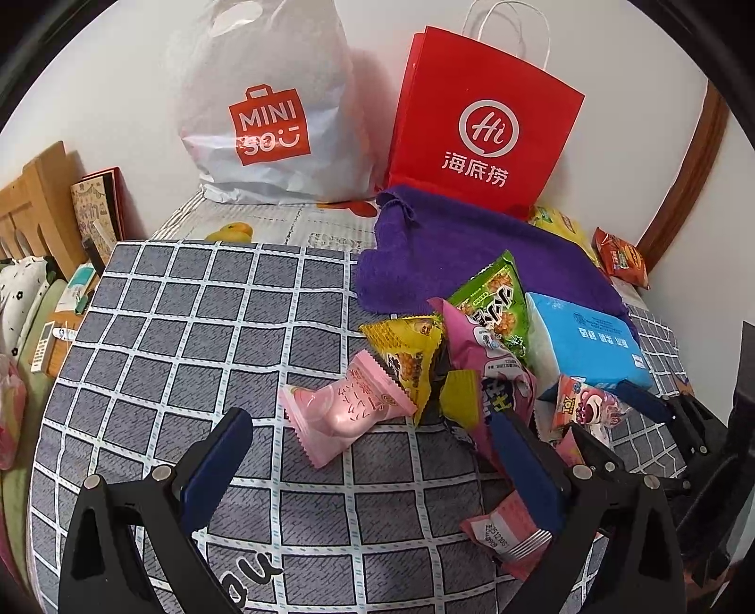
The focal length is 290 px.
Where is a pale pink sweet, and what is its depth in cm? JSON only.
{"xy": [329, 418], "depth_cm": 16.0}
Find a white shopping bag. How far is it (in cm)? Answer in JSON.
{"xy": [271, 120], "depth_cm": 25.5}
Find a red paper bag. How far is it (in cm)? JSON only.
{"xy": [483, 122], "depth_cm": 28.4}
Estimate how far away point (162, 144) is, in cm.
35.7
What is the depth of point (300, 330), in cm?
21.4
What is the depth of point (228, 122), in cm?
24.8
